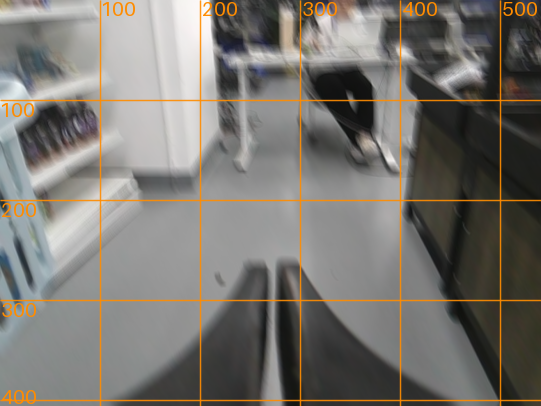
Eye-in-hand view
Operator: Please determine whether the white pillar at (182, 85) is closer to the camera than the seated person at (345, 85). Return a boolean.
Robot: True
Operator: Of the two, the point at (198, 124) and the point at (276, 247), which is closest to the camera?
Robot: The point at (276, 247)
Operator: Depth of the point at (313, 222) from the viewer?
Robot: 2.17 metres
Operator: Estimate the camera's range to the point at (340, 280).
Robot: 1.71 metres
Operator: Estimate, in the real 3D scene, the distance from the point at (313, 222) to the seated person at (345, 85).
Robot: 1.39 metres
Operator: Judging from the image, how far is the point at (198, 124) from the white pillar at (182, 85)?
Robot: 0.38 metres
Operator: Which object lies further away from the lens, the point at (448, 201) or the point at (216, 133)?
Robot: The point at (216, 133)
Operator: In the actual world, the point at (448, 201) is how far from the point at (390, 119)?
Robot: 1.50 metres
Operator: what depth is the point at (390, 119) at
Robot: 2.97 metres
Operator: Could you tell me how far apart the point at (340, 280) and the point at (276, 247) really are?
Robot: 0.37 metres
